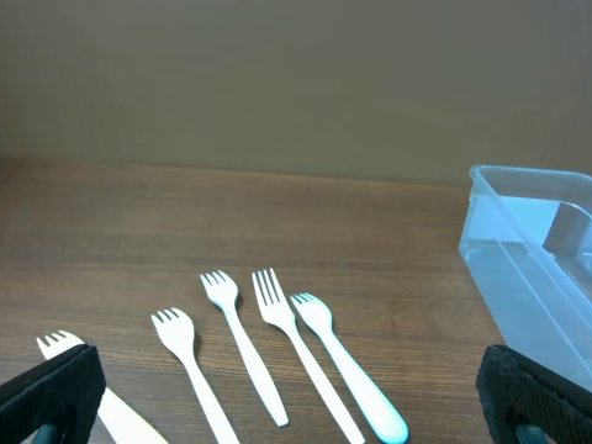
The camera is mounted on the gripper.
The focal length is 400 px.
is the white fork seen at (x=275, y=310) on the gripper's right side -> No.
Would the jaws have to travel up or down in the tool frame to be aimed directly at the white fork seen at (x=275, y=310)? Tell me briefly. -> It's down in the gripper's frame.
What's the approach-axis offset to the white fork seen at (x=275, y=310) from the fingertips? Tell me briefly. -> About 8.4 inches, forward only.
